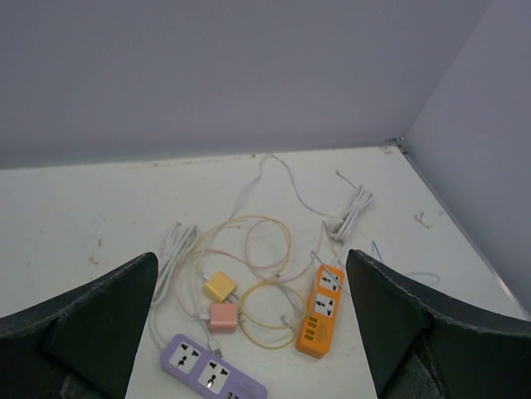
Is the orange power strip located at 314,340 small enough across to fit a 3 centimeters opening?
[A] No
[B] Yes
[A]
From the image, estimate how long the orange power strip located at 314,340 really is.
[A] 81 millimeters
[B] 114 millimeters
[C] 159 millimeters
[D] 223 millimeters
[C]
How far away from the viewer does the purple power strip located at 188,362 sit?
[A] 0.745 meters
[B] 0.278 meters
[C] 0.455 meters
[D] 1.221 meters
[C]
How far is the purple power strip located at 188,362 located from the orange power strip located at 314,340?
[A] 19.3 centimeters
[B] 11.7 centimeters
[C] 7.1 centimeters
[A]
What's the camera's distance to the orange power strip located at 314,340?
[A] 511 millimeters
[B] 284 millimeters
[A]
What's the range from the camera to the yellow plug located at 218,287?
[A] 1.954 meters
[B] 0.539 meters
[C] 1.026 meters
[B]
